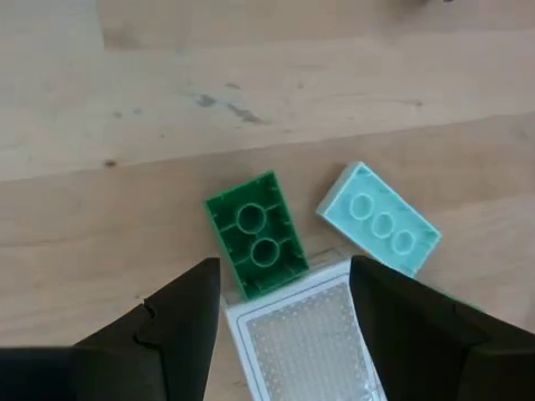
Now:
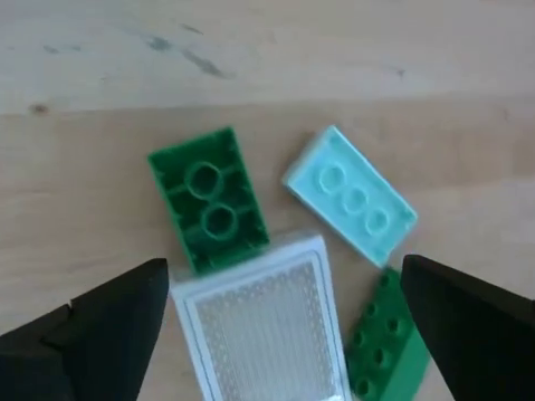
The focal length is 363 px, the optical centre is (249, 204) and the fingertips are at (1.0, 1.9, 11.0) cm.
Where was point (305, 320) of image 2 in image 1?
[342, 333]
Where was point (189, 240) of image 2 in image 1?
[239, 269]
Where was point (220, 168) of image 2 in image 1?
[264, 206]
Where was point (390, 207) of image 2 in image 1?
[415, 228]
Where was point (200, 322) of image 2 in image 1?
[250, 338]
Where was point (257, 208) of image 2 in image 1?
[296, 238]
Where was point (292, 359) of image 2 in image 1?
[331, 368]
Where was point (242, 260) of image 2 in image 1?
[285, 284]
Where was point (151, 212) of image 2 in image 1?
[204, 245]
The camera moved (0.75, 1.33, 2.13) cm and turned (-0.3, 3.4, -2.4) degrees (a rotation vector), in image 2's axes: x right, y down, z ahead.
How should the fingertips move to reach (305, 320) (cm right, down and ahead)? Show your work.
In image 1: (342, 333)
Lens distortion: small
Without the rotation = (342, 333) rotated by (0.3, -3.4, 2.4) degrees = (314, 333)
Shift in y = 333 - 320 = 13 px
Pixels from centre = 333 - 204 = 129 px
Depth = (focal length × move down - pixels from centre × move ahead) / shift = (363 × 1.33 - 129 × 2.13) / 13 = (482.79 - 274.77) / 13 = 208.02 / 13 = 16.0 cm
Right of the camera = (x - centre x) × depth / focal length = (305 - 249) × 16.0 / 363 = 2.5 cm
Down from the camera = (y - centre y) × depth / focal length = (320 - 204) × 16.0 / 363 = 5.1 cm
From the fingertips = (right, down, depth) - fingertips = (2.5, 5.1, 16.0) - (1.0, 1.9, 11.0) = (1.5, 3.2, 5.0) cm
Between the fingers? no
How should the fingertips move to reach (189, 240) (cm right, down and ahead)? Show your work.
In image 1: (239, 269)
Lens distortion: small
Without the rotation = (239, 269) rotated by (0.3, -3.4, 2.4) degrees = (215, 266)
Shift in x = 215 - 189 = 26 px
Pixels from centre = 215 - 249 = -34 px
Depth = (focal length × move right - pixels from centre × move ahead) / shift = (363 × 0.75 - (-34) × 2.13) / 26 = (272.25 - (-72.42)) / 26 = 344.67 / 26 = 13.3 cm
Right of the camera = (x - centre x) × depth / focal length = (189 - 249) × 13.3 / 363 = -2.2 cm
Down from the camera = (y - centre y) × depth / focal length = (240 - 204) × 13.3 / 363 = 1.3 cm
From the fingertips = (right, down, depth) - fingertips = (-2.2, 1.3, 13.3) - (1.0, 1.9, 11.0) = (-3.2, -0.6, 2.3) cm
Between the fingers? no
